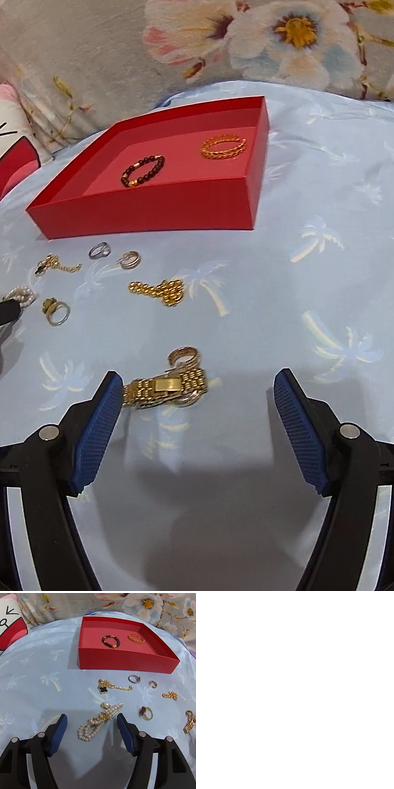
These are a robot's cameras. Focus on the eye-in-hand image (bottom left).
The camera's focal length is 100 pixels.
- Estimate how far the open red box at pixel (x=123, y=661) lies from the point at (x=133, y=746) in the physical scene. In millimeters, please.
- It's about 148 millimeters.
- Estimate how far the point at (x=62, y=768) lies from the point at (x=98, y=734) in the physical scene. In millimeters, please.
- It's about 62 millimeters.
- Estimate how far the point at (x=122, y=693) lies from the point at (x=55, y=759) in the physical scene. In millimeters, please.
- It's about 136 millimeters.
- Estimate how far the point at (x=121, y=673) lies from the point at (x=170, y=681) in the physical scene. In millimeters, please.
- It's about 130 millimeters.
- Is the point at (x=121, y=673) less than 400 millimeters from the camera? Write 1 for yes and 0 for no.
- 1
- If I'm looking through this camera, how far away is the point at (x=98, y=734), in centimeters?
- 11.3 centimeters or so.
